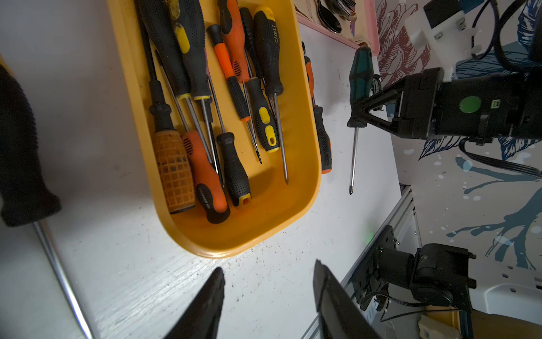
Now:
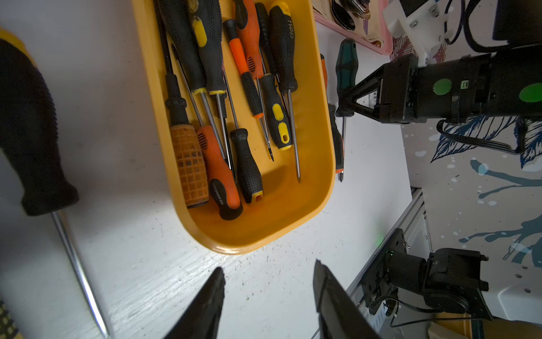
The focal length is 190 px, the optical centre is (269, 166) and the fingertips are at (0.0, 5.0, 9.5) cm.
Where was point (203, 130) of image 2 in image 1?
[189, 135]
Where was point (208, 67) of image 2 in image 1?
[192, 73]
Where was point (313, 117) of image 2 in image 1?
[299, 120]
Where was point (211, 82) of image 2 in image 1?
[195, 87]
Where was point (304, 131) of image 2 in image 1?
[291, 133]
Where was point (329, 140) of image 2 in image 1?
[315, 142]
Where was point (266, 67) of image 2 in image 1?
[252, 71]
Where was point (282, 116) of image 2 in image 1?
[269, 119]
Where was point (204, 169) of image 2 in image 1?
[190, 174]
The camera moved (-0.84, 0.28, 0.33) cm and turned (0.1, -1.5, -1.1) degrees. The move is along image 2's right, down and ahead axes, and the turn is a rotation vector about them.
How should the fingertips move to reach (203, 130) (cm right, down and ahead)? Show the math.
Match in image 1: (189, 135)
Lens distortion: small
Without the rotation = (189, 135) rotated by (-0.1, 1.5, 1.1) degrees = (195, 134)
Shift in x = 195 - 203 = -8 px, too small to triangulate
Depth ≈ 16.8 cm
Right of the camera ≈ -5.8 cm
Down from the camera ≈ -3.0 cm
From the fingertips = (right, down, depth) - fingertips = (-5.8, -3.0, 16.8) - (0.0, 5.0, 9.5) = (-5.8, -8.0, 7.3) cm
Between the fingers? no
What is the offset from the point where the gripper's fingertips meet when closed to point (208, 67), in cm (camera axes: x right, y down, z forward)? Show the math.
Match in image 1: (192, 73)
Lens distortion: small
Without the rotation = (192, 73) rotated by (-0.1, 1.5, 1.1) degrees = (200, 73)
Shift in x = 200 - 208 = -8 px, too small to triangulate
Depth ≈ 16.0 cm
Right of the camera ≈ -5.2 cm
Down from the camera ≈ -7.8 cm
From the fingertips = (right, down, depth) - fingertips = (-5.2, -7.8, 16.0) - (0.0, 5.0, 9.5) = (-5.2, -12.8, 6.5) cm
Between the fingers? no
